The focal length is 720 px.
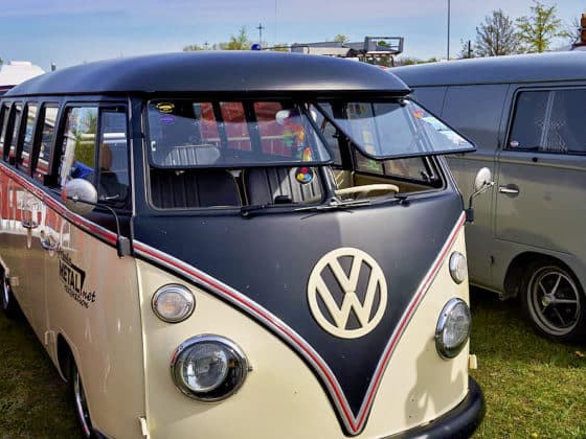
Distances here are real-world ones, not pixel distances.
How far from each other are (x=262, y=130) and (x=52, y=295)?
159cm

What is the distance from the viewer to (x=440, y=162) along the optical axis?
3823 mm

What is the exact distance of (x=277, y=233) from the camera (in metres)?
2.99

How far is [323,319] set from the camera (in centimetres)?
299

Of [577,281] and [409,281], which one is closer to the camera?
[409,281]

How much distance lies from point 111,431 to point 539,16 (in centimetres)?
1923

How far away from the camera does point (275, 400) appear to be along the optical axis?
2.92 metres

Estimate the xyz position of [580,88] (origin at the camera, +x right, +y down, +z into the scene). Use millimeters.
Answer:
(2041, -933, 5140)

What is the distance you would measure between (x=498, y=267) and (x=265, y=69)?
10.5 feet

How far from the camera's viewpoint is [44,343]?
14.6 ft

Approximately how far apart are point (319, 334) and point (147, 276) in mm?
750

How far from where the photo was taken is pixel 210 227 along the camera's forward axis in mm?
2933

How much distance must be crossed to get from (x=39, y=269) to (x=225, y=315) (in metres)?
1.95

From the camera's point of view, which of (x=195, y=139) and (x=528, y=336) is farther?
(x=528, y=336)

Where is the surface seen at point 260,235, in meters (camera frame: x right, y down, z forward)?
(-0.14, 0.07, 2.97)

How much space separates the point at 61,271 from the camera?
374 cm

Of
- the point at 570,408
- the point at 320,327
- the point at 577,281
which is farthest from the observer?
the point at 577,281

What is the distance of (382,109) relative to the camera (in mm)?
3633

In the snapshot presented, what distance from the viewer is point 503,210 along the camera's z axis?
563 centimetres

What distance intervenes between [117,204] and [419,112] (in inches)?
64.2

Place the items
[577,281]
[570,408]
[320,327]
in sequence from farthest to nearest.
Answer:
[577,281] → [570,408] → [320,327]

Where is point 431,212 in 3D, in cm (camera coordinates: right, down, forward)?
(65, -3, 340)
